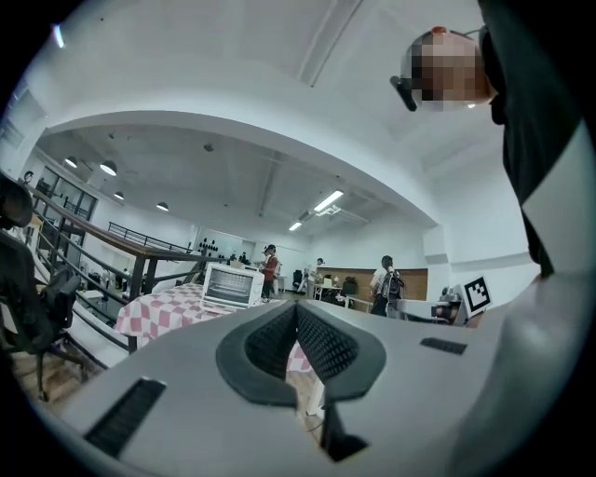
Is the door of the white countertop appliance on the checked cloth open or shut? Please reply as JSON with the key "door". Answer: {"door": "shut"}
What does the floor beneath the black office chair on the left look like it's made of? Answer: It looks like it's made of wood.
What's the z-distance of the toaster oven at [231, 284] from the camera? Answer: Approximately 1.16 meters
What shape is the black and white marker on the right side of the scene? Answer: The black and white marker is square.
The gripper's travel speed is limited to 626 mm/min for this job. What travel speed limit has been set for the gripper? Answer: 626 mm/min
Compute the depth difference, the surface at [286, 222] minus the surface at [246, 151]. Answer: Approximately 3.01 meters
